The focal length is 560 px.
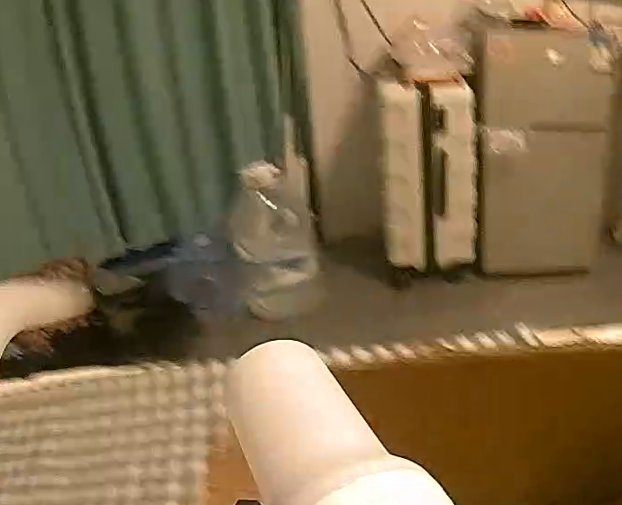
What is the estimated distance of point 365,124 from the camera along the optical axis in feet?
6.227

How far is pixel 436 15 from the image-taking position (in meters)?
1.713

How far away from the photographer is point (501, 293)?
1.629 m

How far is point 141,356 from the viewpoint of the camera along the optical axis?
153.5cm

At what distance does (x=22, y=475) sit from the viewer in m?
0.440

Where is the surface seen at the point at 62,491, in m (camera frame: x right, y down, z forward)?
(-0.223, 0.193, 0.418)

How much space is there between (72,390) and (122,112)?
1.670 meters

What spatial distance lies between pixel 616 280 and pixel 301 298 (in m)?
1.012

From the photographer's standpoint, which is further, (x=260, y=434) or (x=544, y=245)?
(x=544, y=245)

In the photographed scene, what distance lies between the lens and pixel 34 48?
1710mm

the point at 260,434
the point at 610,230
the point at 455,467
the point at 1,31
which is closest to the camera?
the point at 260,434

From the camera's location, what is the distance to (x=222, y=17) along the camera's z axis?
71.03 inches

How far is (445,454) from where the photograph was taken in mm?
280

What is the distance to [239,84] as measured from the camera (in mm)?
1916

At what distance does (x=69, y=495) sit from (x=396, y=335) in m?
1.195

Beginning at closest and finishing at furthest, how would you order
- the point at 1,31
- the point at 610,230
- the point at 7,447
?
1. the point at 7,447
2. the point at 1,31
3. the point at 610,230

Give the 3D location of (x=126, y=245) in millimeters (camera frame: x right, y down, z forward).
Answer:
(-743, -50, 2174)

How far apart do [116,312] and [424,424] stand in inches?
61.32

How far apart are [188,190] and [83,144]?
0.456 meters

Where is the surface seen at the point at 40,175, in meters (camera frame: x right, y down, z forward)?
(-0.944, -0.306, 1.781)

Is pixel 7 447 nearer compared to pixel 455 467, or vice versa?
pixel 455 467

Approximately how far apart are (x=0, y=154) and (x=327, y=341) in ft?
3.889

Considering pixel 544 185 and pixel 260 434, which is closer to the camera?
pixel 260 434
